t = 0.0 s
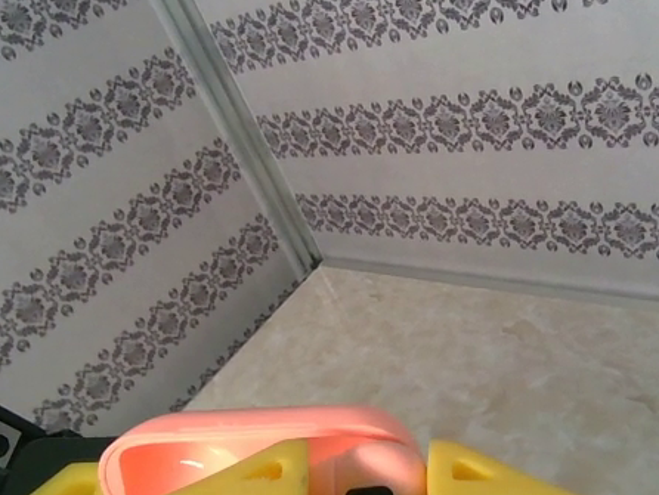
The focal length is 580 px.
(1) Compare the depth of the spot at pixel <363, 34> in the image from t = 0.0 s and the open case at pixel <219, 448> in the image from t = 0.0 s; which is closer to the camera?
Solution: The open case at pixel <219, 448> in the image from t = 0.0 s
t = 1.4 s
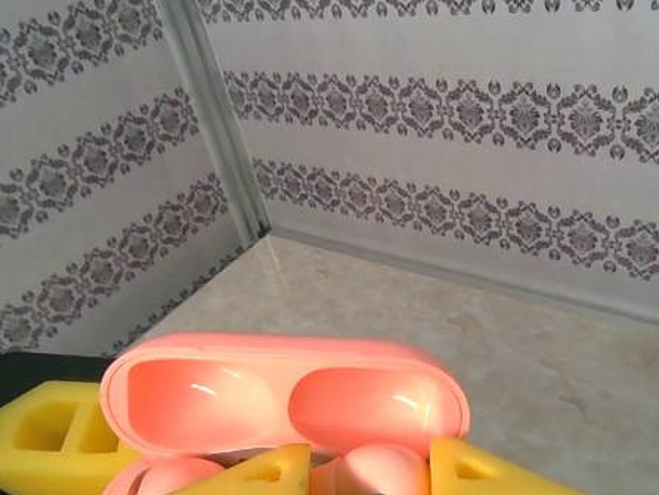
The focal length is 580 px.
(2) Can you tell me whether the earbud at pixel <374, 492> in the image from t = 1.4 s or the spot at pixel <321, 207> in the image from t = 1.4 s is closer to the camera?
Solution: The earbud at pixel <374, 492> in the image from t = 1.4 s
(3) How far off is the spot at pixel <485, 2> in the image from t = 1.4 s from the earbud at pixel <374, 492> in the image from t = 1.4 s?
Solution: Approx. 0.533 m
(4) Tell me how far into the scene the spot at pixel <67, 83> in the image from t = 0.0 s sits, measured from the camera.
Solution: Approx. 0.697 m
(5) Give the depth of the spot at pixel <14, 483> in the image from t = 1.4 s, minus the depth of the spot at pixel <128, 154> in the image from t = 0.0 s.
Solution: -0.636 m
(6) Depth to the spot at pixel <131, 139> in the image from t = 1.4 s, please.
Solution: Approx. 0.775 m
